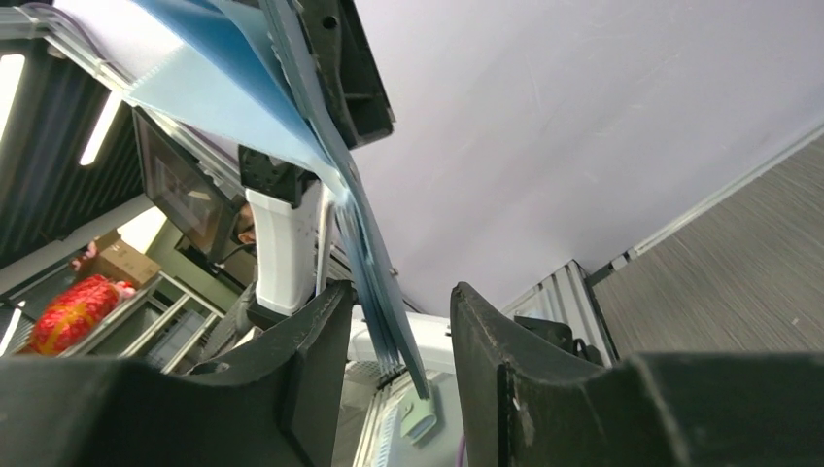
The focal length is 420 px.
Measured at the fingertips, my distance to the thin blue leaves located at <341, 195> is 1.6 in.
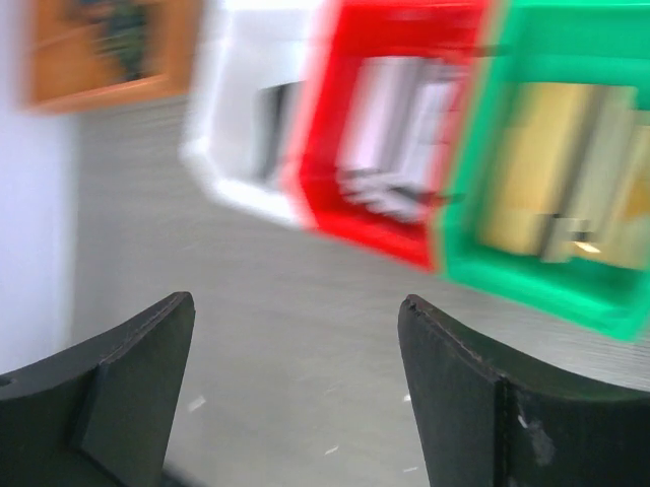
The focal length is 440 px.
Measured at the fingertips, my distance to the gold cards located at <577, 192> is 9.2 in.
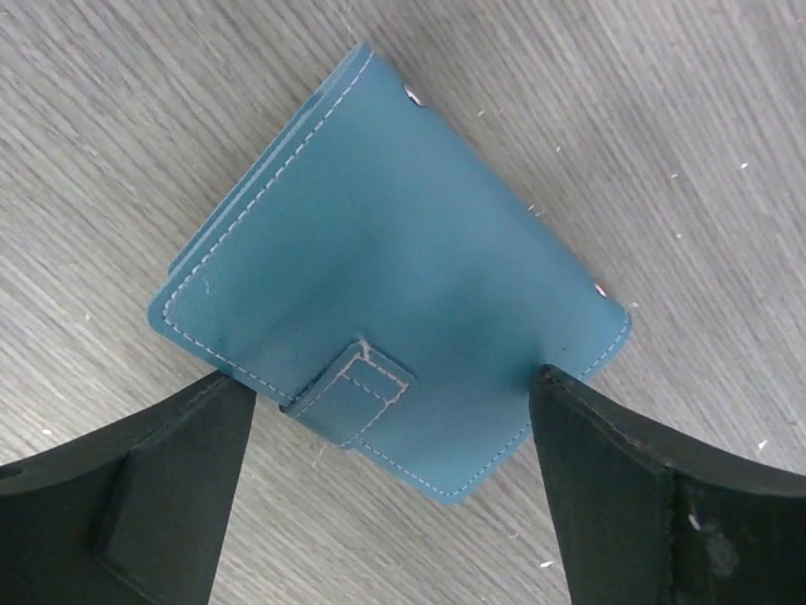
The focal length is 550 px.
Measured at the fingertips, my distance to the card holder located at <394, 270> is 1.4 in.
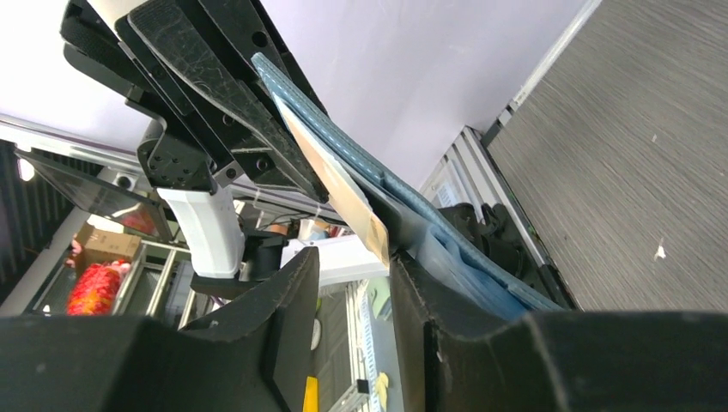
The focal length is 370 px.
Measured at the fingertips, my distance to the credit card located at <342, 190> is 1.3 in.
